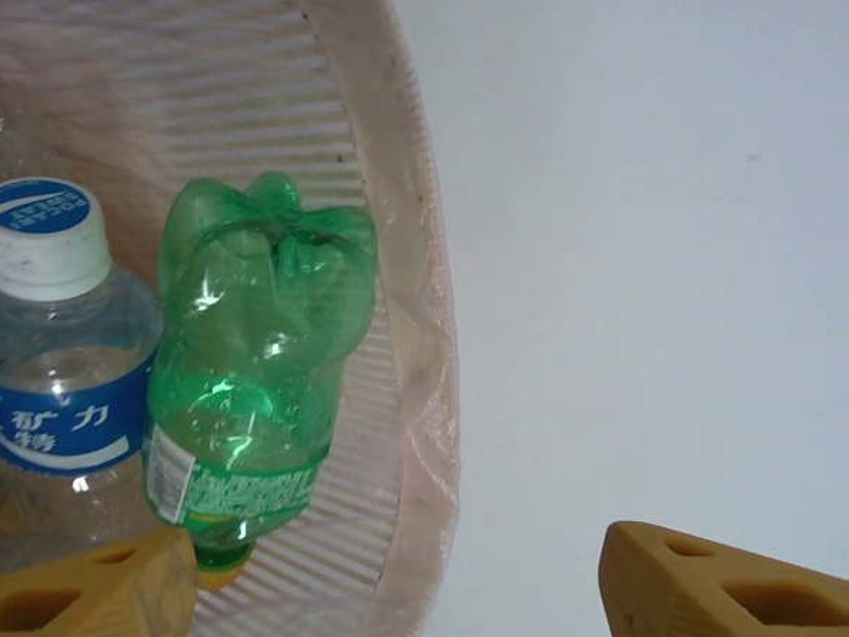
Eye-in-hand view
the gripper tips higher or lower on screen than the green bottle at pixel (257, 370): lower
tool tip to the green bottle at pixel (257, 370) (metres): 0.077
